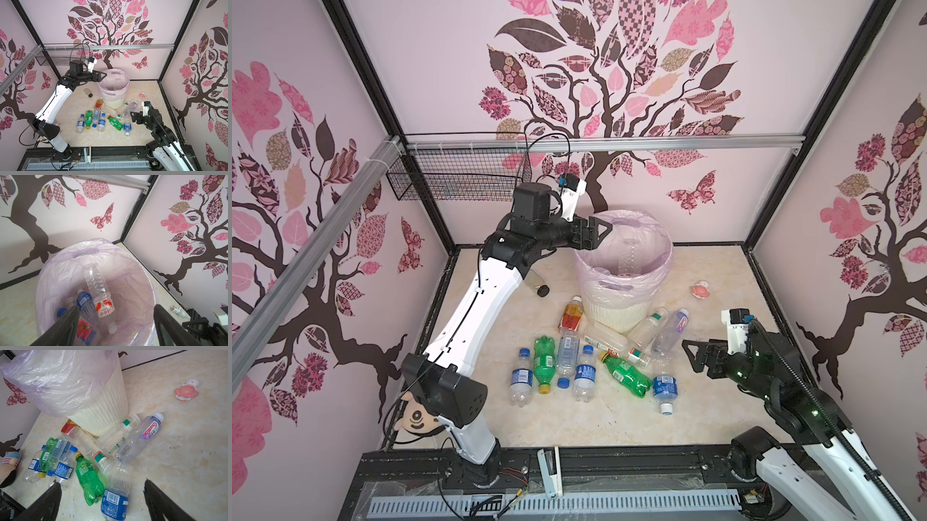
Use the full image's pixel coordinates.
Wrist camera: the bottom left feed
> How wide is the green bottle at 89,479, for grasping purposes?
5.9 cm
> Length of the green bottle at 89,479?
14.8 cm
> depth from camera for the green bottle at 89,479
28.2 cm
> How long would a straight line from the blue-label bottle at 115,504 to the green bottle at 89,479 be?
9.5 cm
